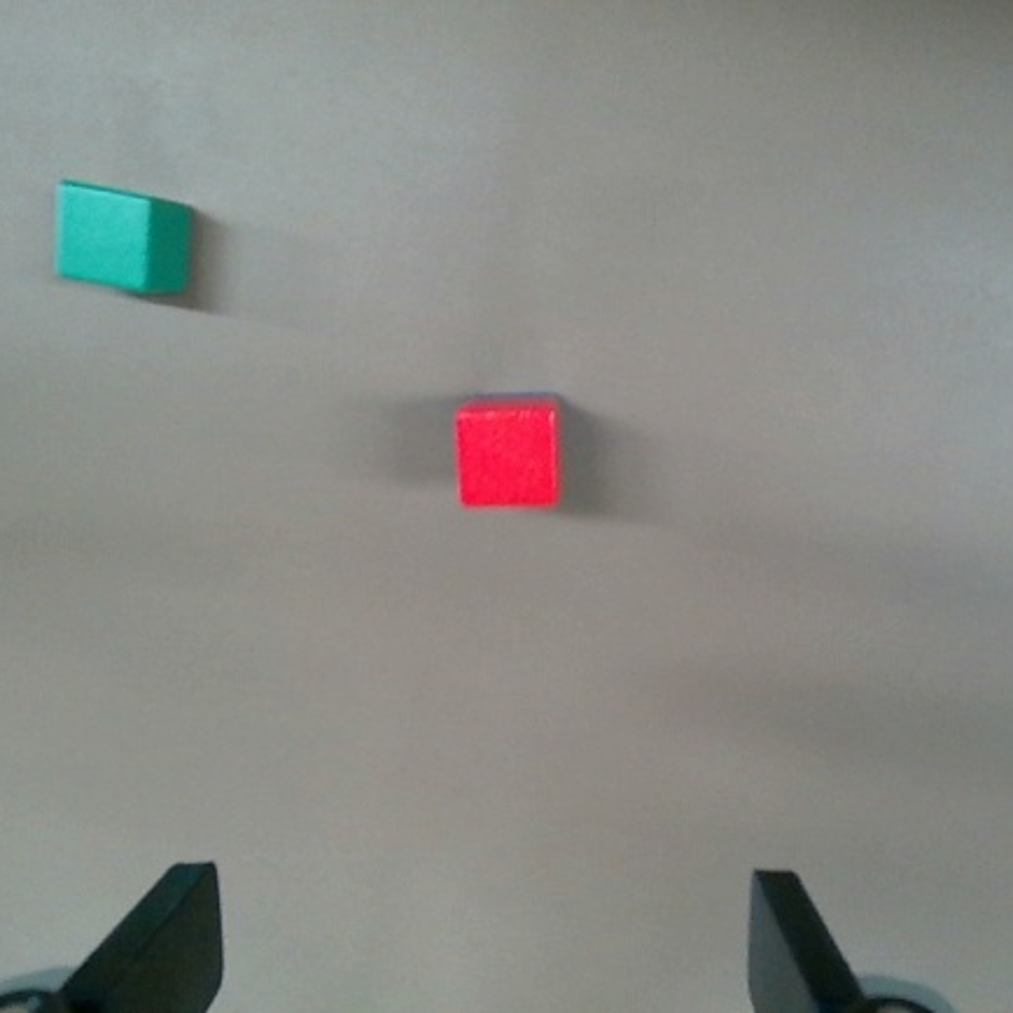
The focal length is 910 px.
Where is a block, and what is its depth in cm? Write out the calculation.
Position in the image: (120, 239)
Edge pixels: (113, 286), (131, 192)
Apparent size = sqrt((131 - 113)^2 + (286 - 192)^2) = 96 px
Physical size ≈ 4.9 cm
Depth = focal length * physical size / apparent size = 910 * 4.9 / 96 = 46.4 cm
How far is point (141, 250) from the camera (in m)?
0.47
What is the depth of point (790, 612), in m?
0.57
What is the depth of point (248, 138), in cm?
50.0
